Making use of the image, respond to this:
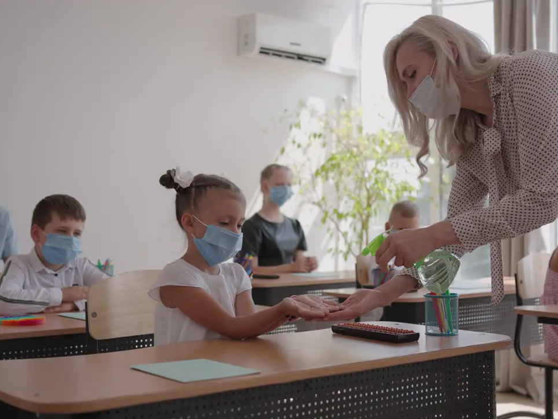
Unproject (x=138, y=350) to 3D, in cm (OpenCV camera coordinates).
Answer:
(-32, 32, 170)

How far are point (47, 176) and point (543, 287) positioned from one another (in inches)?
124

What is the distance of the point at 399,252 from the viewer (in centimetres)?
164

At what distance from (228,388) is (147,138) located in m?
4.17

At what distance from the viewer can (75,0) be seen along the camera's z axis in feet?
16.6

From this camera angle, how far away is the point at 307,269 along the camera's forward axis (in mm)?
4673

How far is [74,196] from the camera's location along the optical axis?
16.3ft

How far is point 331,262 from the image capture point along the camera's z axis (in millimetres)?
6555

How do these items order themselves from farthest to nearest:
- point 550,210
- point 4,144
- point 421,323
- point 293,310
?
point 4,144
point 421,323
point 293,310
point 550,210

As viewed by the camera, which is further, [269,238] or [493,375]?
[269,238]

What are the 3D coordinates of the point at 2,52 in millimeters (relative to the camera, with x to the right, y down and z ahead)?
(-1735, -983, 4739)

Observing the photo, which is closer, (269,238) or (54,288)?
(54,288)

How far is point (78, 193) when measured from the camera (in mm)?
5028

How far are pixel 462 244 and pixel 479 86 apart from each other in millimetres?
399

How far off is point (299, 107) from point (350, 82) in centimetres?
67

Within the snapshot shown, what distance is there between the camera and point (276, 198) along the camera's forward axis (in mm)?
5136

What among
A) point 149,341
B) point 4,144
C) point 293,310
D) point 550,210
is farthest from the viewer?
point 4,144

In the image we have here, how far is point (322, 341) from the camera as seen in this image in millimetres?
1852

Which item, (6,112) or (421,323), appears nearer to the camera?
(421,323)

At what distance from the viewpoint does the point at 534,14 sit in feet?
15.6

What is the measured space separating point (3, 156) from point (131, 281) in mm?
2495

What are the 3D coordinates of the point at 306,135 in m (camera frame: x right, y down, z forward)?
(0.24, -0.63, 6.31)

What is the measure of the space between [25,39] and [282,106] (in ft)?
6.93
